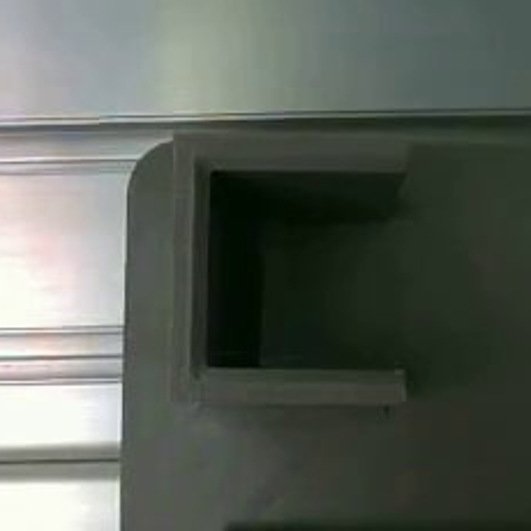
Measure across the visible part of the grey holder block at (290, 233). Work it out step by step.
Real size: about 3.8 cm
Edges: (290, 137), (290, 405)
Size in pixels = 405 - 137 = 268 px
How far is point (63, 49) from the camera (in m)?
0.17
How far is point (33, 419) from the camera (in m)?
0.17
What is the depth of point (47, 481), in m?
0.17
